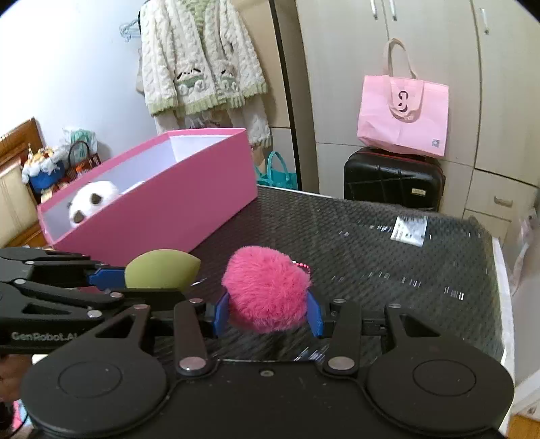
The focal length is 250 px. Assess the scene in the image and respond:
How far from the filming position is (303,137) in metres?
1.092

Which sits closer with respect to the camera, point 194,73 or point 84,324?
point 84,324

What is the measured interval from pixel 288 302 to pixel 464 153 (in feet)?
3.210

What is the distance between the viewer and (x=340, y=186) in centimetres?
109.9

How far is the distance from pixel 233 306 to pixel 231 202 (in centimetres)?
23.7

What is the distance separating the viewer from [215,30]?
0.817 m

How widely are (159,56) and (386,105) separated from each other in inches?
33.34

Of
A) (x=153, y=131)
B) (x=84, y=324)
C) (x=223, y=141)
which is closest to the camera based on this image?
(x=84, y=324)

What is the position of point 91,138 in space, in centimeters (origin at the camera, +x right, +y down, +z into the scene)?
(-94.4, -52.1, 104.8)

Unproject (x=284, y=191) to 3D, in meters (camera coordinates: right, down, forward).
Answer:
(0.029, -0.068, 0.393)

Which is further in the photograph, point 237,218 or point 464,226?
point 237,218

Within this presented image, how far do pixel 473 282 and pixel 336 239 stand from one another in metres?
0.167

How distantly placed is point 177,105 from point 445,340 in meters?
1.034

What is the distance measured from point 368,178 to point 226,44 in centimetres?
85.1

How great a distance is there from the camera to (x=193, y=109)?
90.3cm

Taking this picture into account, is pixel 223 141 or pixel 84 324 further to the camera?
pixel 223 141

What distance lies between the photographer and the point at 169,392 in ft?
0.150

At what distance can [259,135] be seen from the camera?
1239 mm

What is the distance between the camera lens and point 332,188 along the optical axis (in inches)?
44.52

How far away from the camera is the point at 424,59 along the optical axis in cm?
58.1

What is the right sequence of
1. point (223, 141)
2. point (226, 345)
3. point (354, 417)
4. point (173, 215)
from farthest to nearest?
point (223, 141)
point (173, 215)
point (226, 345)
point (354, 417)

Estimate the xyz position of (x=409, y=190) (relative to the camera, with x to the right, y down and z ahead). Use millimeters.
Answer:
(456, -141, 704)

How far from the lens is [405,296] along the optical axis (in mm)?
199
